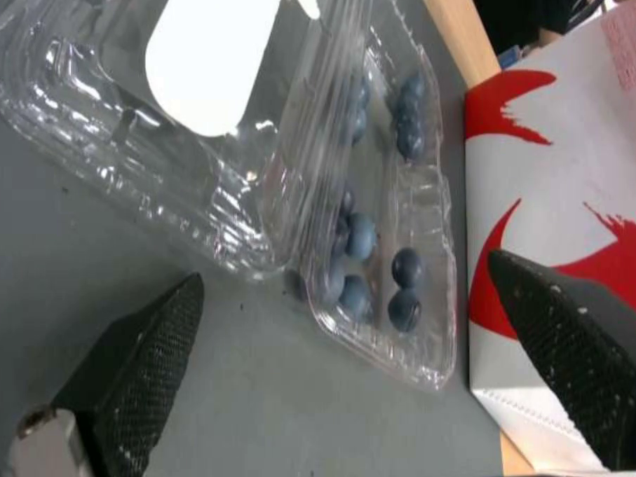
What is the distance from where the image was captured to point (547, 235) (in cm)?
28.4

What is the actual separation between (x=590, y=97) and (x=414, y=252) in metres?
0.237

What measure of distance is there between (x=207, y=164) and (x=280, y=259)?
1.70 inches

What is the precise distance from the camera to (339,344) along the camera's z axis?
0.171 meters

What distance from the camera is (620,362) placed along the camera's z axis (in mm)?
69

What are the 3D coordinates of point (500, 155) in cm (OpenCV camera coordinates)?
(18.6, -6.3, 34.9)

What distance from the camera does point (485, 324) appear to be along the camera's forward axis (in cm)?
29.1

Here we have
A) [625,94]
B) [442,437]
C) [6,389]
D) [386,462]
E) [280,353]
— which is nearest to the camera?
[6,389]

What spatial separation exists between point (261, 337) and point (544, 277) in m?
0.099

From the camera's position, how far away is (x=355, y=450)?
0.545ft

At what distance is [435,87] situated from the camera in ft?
0.900

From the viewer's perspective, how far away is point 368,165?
0.224 metres

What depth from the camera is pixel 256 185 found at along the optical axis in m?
0.151

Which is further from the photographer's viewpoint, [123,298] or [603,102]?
[603,102]

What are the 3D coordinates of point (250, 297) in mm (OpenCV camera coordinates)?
(-27, 18, 138)

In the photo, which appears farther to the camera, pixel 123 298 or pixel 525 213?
pixel 525 213

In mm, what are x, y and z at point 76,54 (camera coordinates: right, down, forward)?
(-76, -44, 107)

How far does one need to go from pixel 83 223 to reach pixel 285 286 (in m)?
0.079

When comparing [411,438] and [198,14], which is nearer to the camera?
[198,14]

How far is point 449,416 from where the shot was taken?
0.242m

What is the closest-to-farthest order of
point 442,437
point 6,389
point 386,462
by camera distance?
1. point 6,389
2. point 386,462
3. point 442,437

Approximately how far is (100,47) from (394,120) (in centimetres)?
19.7

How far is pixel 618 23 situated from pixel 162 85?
1.351 ft
